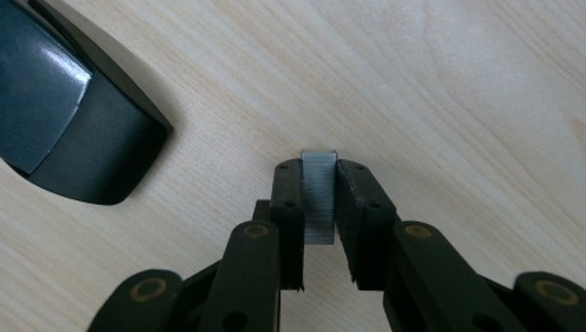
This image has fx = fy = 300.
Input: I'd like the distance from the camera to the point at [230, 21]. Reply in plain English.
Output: The distance from the camera to the point at [230, 21] is 4.1 in.
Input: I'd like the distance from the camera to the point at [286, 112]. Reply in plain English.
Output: The distance from the camera to the point at [286, 112] is 4.4 in.
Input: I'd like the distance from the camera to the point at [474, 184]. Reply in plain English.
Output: The distance from the camera to the point at [474, 184] is 4.5 in.
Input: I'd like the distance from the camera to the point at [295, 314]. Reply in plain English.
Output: The distance from the camera to the point at [295, 314] is 5.1 in.
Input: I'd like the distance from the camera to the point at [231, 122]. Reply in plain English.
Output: The distance from the camera to the point at [231, 122] is 4.4 in.
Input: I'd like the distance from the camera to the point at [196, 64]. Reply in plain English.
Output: The distance from the camera to the point at [196, 64] is 4.3 in.
